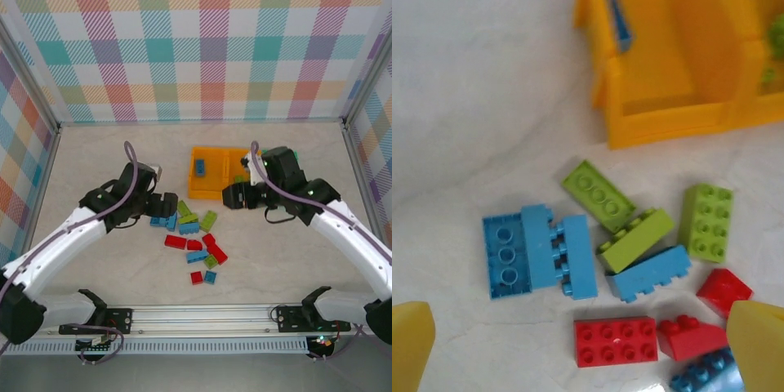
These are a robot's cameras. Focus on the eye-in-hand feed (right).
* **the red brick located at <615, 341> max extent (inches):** 2.5
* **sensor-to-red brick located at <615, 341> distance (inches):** 9.7
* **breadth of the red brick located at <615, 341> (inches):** 1.3
